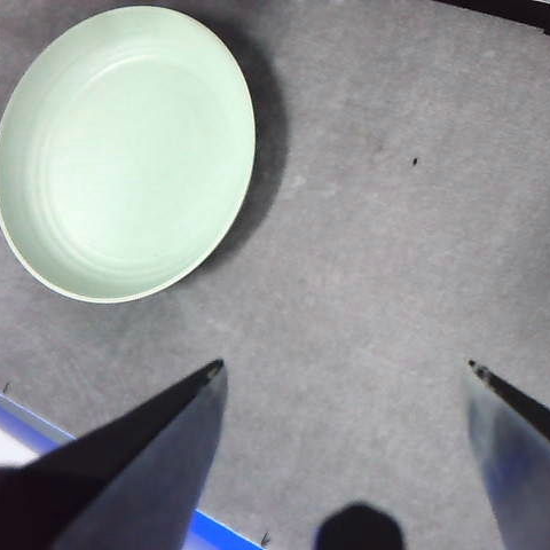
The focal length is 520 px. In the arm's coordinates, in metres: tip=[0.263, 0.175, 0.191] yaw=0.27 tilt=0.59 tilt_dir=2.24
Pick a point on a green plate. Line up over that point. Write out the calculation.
Green plate: pixel (123, 159)
Going straight down, the gripper lands at: (424, 366)
Gap right in the picture ≈ -0.210 m
Gap up in the picture ≈ 0.141 m
Picture right, in the arm's axes = (cos(yaw), sin(yaw)) = (cos(0.27), sin(0.27)) = (0.964, 0.267)
Picture up, in the arm's axes = (-sin(yaw), cos(yaw)) = (-0.267, 0.964)
Move = gap right × picture right + gap up × picture up = -0.210 × (0.964, 0.267) + 0.141 × (-0.267, 0.964) = (-0.240, 0.080) m
Goal = tip + move = (0.263, 0.175) + (-0.240, 0.080) = (0.023, 0.255) m
Length of the move = √((-0.240)² + 0.080²) = 0.253 m
Lined up before moving (within 0.02 m)? 0.253 ≥ 0.02, so no
